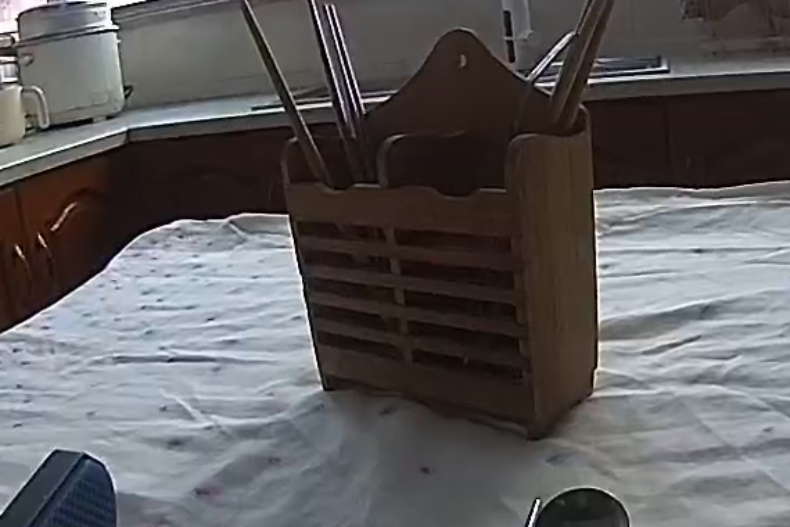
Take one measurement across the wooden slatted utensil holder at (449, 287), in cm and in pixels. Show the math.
Real size: about 19.0 cm
Opposite edges: (434, 48), (446, 410)
Size in pixels = sqrt((446 - 434)^2 + (410 - 48)^2) = 362 px
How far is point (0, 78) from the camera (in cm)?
161.7
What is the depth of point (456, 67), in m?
0.45
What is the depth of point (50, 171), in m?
1.44
